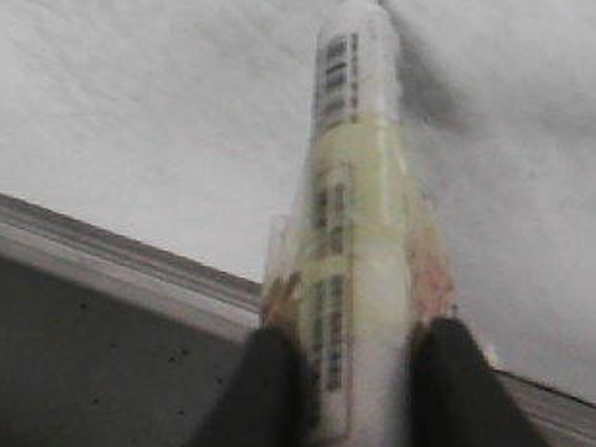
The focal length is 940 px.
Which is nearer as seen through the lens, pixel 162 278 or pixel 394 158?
pixel 394 158

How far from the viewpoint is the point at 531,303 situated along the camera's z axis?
20.8cm

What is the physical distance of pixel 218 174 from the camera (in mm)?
228

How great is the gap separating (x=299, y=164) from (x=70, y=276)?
0.086 meters

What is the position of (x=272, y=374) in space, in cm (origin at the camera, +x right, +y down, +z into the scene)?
(-0.3, 1.6, 10.0)

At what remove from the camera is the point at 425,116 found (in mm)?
193

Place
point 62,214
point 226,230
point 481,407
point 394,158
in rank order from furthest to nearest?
point 62,214 → point 226,230 → point 394,158 → point 481,407

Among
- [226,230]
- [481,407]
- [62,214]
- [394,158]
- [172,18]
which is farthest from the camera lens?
[62,214]

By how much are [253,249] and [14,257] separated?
0.257 ft

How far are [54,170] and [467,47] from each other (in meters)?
0.123

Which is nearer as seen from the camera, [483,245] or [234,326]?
[483,245]

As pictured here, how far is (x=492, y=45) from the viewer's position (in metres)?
0.177

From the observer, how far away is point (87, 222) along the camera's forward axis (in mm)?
259

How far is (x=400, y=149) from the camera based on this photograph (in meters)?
0.133

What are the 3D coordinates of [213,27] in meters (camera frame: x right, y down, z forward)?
(-0.019, -0.043, 0.205)

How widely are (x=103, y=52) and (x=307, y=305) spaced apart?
13.2cm

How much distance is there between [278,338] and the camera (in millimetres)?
110

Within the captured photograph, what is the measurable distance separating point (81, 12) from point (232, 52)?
40 mm

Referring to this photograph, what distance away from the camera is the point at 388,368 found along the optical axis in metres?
0.102

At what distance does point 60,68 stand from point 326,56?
10.5 centimetres

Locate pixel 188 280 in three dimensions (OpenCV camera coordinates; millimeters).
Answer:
(-29, 15, 252)

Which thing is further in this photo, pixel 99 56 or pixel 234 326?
pixel 234 326

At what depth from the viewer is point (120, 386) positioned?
1.215 meters
